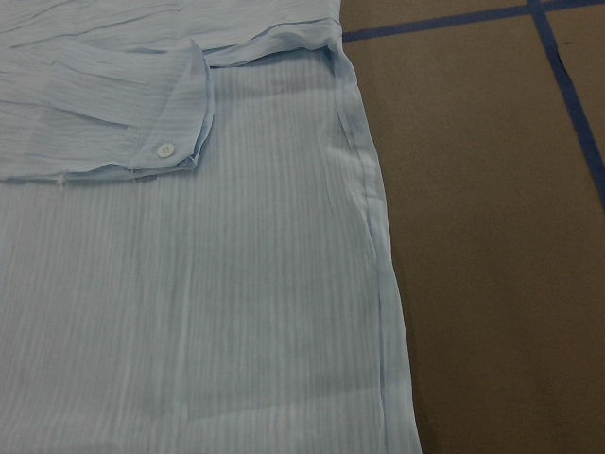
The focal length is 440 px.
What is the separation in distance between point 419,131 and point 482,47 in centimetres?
8.7

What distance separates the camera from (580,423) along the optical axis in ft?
0.724

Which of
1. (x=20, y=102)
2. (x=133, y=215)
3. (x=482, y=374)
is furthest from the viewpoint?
(x=20, y=102)

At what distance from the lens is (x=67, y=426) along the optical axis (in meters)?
0.251

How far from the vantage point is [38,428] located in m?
0.252

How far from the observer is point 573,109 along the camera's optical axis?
0.292 metres

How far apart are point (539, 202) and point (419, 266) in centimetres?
8.5

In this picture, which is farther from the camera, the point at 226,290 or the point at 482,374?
the point at 226,290

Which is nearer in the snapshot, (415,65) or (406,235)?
(406,235)

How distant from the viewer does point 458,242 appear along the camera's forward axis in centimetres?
26.6

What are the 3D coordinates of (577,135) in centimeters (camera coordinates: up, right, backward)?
(5.8, 17.8, -28.4)

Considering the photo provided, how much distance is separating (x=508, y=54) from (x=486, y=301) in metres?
0.185

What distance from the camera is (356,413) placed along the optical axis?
0.769 feet

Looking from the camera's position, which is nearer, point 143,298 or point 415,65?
point 143,298

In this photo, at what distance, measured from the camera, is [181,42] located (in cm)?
36.1

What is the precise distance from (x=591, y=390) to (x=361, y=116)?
0.209 metres

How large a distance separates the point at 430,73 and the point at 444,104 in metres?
0.030

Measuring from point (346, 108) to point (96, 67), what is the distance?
20.9 cm

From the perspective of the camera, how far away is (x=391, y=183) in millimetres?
288

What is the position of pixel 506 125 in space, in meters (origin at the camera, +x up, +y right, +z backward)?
(0.067, 0.136, -0.294)

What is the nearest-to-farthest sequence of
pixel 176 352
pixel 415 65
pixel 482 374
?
pixel 482 374 < pixel 176 352 < pixel 415 65

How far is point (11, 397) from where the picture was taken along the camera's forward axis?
10.31 inches

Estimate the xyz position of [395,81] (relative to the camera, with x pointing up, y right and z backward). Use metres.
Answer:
(0.105, 0.067, -0.320)
